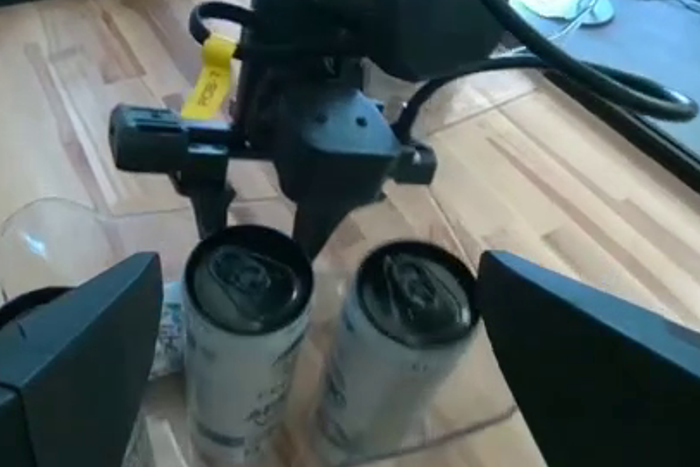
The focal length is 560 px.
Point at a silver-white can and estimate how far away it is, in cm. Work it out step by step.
Pixel: (407, 323)
Endpoints: (337, 332), (441, 380)
Size in the image = √((441 - 337)² + (380 - 332)²) = 115 px
Physical size ≈ 5.1 cm
Depth = focal length · physical size / size in the image = 560 · 5.1 / 115 = 24.8 cm
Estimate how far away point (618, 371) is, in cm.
6.9
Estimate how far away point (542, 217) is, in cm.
48.5
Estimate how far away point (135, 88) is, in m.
0.556
